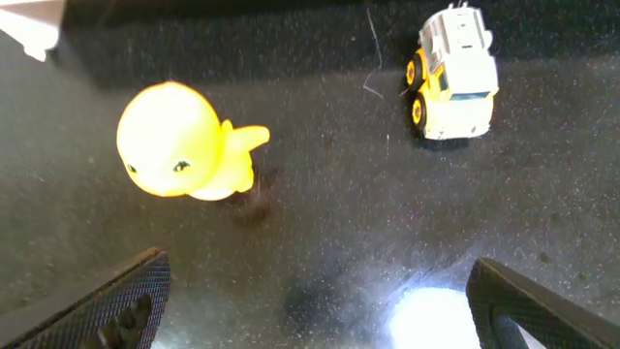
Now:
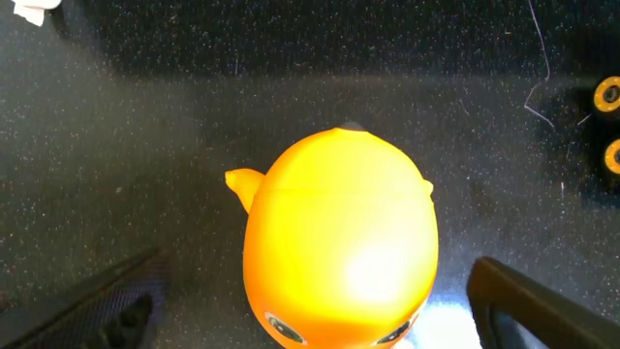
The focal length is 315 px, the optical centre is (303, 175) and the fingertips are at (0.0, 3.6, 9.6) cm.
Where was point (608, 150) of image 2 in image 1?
[412, 109]
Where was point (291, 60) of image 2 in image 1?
[206, 69]
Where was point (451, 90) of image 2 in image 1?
[314, 80]
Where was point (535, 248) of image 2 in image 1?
[367, 179]
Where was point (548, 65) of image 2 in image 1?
[381, 58]
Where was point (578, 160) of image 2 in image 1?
[399, 119]
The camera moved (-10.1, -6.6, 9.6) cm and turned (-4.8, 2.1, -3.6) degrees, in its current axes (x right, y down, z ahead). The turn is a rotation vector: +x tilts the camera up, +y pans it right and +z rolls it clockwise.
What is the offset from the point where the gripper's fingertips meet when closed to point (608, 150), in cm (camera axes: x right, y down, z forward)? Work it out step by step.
Same point in image 1: (412, 109)
Lens distortion: small
Without the rotation = (412, 109) rotated by (4.8, -2.1, 3.6) degrees = (406, 89)
Parallax in x = 406 − 608 = -202 px
Pixels from centre = 406 − 303 = 103 px
Depth = (focal length × move right − pixels from centre × move ahead) ÷ parallax = (315 × (-10.1) − 103 × 9.6) ÷ (-202) = (-3181.5 − 988.8) ÷ (-202) = -4170.3 ÷ (-202) = 20.6 cm
Right of the camera ≈ 20.2 cm
Down from the camera ≈ -1.6 cm
From the fingertips = (right, down, depth) − fingertips = (20.2, -1.6, 20.6) − (0.0, 3.6, 9.6) = (20.2, -5.2, 11.0) cm
Is that point where the fingertips would close? no
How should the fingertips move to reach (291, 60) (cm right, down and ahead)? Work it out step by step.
Same point in image 1: (206, 69)
Lens distortion: small
Without the rotation = (206, 69) rotated by (4.8, -2.1, 3.6) degrees = (198, 31)
Parallax in x = 198 − 291 = -93 px
Pixels from centre = 198 − 303 = -105 px
Depth = (focal length × move right − pixels from centre × move ahead) ÷ parallax = (315 × (-10.1) − (-105) × 9.6) ÷ (-93) = (-3181.5 − (-1008)) ÷ (-93) = -2173.5 ÷ (-93) = 23.4 cm
Right of the camera = (x − centre x) × depth ÷ focal length = (291 − 303) × 23.4 ÷ 315 = -0.9 cm
Down from the camera = (y − centre y) × depth ÷ focal length = (60 − 175) × 23.4 ÷ 315 = -8.5 cm
From the fingertips = (right, down, depth) − fingertips = (-0.9, -8.5, 23.4) − (0.0, 3.6, 9.6) = (-0.9, -12.1, 13.8) cm
Is that point where the fingertips would close? no
